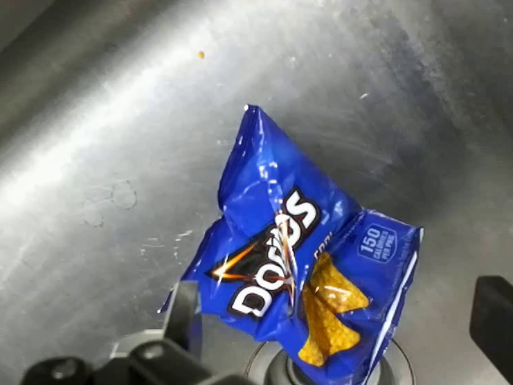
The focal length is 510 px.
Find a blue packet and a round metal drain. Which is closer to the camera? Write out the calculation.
Blue packet: pixel (302, 266), depth ~ 25.3 cm
Round metal drain: pixel (272, 370), depth ~ 35.3 cm
Depths: 25.3 < 35.3
Answer: blue packet
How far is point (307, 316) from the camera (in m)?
0.26
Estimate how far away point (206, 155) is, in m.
0.29
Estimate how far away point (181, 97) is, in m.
0.28
